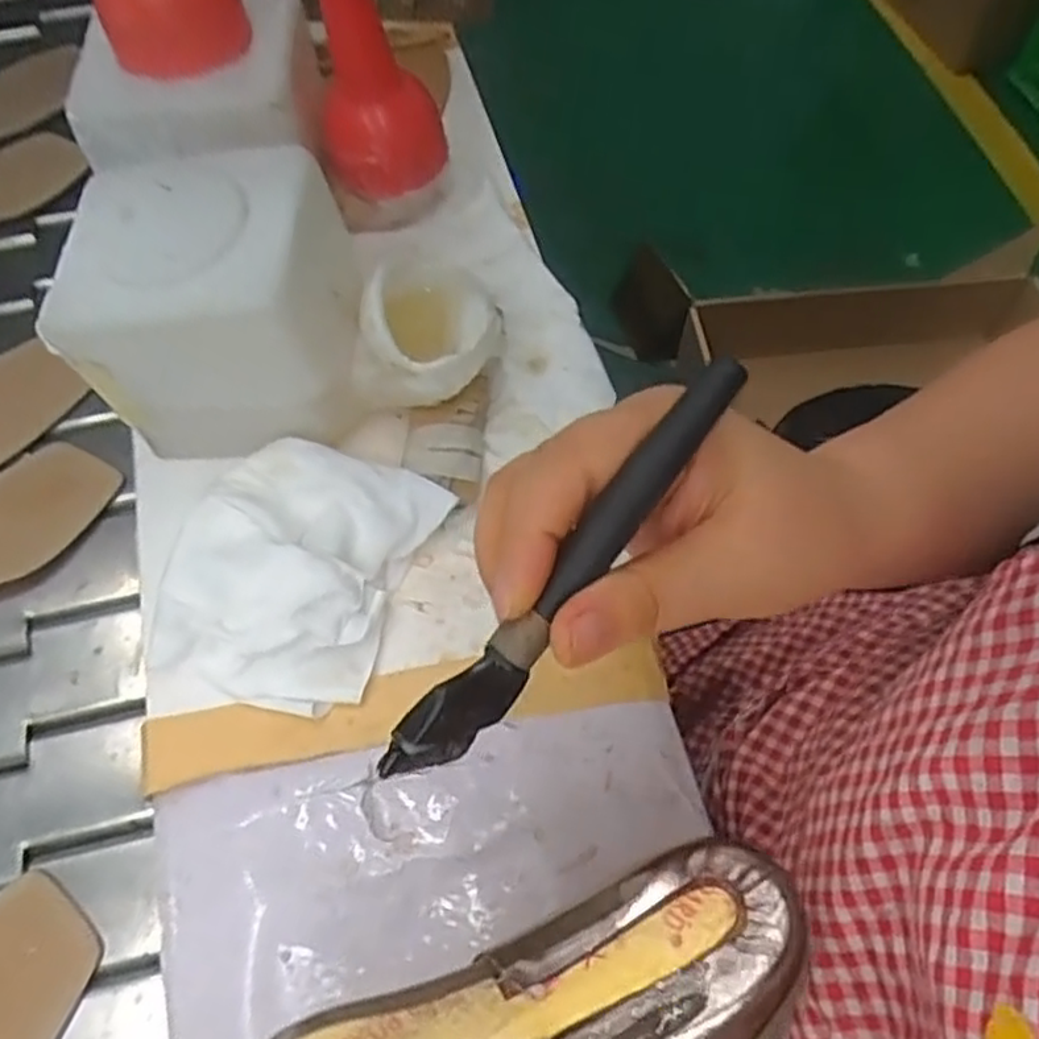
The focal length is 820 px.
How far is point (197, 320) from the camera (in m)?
0.359
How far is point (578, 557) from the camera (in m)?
0.210
